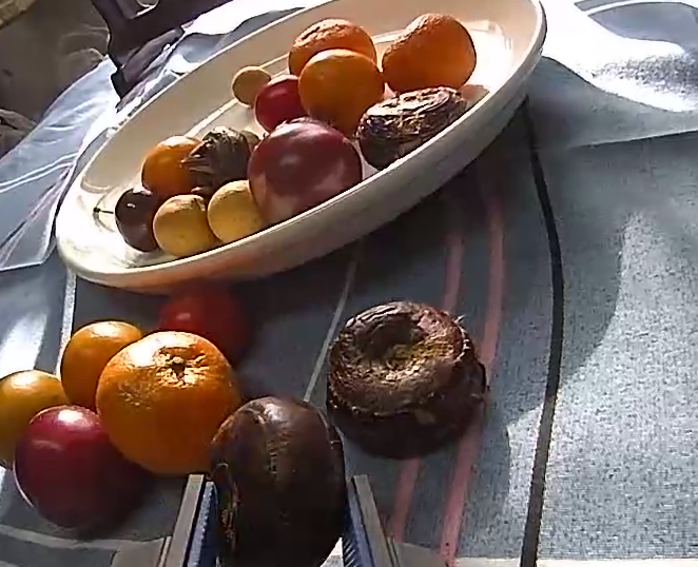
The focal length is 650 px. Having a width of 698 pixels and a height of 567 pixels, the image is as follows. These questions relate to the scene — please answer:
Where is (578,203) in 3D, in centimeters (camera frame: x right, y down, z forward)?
(7.5, -2.7, 20.2)

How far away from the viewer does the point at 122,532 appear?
177 millimetres

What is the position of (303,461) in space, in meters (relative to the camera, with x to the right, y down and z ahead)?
(-0.008, 0.031, 0.112)

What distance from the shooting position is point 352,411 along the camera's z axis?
0.503 feet

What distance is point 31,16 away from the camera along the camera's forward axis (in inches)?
52.84

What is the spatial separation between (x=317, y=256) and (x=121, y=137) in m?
0.208

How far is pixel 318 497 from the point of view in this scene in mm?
110

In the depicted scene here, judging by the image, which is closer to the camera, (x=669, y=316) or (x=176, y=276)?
(x=669, y=316)

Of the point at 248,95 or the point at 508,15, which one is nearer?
the point at 508,15

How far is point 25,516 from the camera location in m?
0.201

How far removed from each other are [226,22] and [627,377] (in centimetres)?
57.8

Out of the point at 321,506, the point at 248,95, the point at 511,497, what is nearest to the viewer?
the point at 321,506

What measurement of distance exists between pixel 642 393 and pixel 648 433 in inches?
0.47

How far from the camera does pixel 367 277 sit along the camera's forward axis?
222 mm

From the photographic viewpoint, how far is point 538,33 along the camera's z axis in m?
0.233

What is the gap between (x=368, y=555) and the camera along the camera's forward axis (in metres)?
0.093

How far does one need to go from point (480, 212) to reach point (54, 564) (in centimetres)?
18.7

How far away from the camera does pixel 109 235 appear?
0.305m

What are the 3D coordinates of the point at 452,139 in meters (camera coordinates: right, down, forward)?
(0.034, -0.046, 0.204)

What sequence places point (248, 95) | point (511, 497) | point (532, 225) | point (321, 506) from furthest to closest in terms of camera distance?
point (248, 95), point (532, 225), point (511, 497), point (321, 506)

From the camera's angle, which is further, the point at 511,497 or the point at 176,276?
the point at 176,276

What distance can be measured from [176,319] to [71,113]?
0.487m

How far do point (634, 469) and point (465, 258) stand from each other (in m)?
0.099
